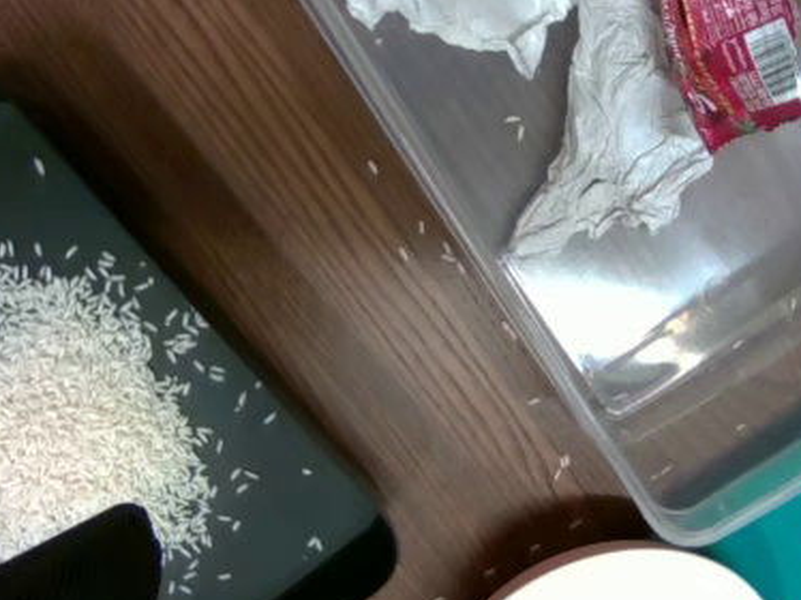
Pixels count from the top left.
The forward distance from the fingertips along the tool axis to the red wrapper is 23.1 centimeters.
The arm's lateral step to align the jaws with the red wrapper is 9.6 centimeters to the right.
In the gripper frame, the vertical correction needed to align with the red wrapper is 5.2 centimeters up.
